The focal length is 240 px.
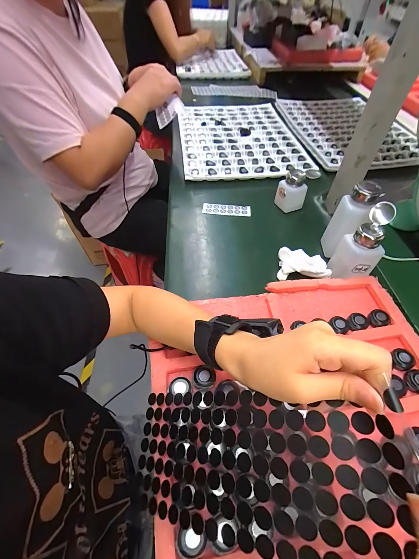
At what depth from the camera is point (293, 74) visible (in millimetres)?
1191

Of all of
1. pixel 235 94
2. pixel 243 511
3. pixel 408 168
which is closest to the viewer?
pixel 243 511

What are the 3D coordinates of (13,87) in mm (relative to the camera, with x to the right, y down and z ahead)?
(-370, -359, 520)

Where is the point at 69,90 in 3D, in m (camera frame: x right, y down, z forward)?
(-0.321, -0.429, 0.624)

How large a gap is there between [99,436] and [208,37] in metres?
1.730

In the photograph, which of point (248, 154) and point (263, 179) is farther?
point (248, 154)

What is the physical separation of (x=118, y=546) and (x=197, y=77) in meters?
1.614

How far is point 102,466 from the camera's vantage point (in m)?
0.270

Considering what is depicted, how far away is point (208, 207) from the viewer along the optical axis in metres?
0.579

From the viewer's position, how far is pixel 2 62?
0.511 metres

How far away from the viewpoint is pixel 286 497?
14.6 cm

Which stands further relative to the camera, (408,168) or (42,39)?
(408,168)

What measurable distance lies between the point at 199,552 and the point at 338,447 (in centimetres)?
17.3

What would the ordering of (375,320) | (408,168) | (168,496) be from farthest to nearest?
1. (408,168)
2. (375,320)
3. (168,496)

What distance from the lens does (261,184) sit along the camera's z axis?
0.656m

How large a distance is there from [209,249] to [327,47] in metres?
1.281

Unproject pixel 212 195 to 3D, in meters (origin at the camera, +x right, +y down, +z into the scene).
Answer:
(0.012, -0.208, 0.638)

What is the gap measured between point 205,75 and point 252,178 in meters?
0.962

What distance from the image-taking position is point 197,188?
0.642m

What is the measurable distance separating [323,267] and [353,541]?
1.219ft

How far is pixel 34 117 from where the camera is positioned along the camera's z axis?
0.552 meters

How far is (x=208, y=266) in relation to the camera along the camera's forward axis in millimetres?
460

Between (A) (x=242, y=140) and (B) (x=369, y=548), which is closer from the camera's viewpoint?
(B) (x=369, y=548)
